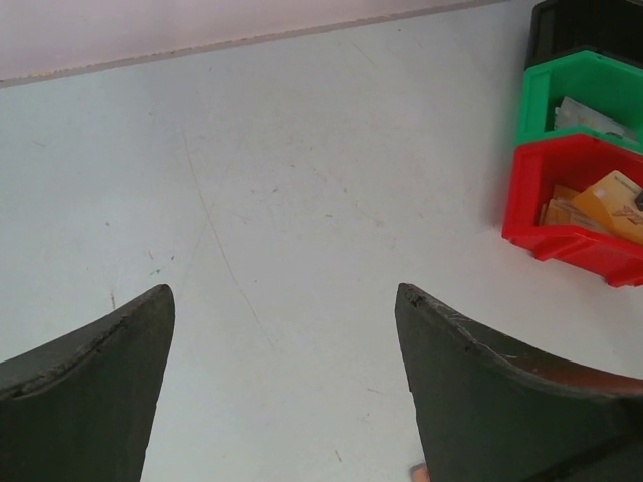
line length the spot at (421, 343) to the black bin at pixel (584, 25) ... 66.2 cm
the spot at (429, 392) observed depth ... 11.6 cm
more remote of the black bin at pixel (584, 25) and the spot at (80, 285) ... The black bin at pixel (584, 25)
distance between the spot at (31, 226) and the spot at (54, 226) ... 2.1 cm
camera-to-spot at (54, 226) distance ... 40.5 cm
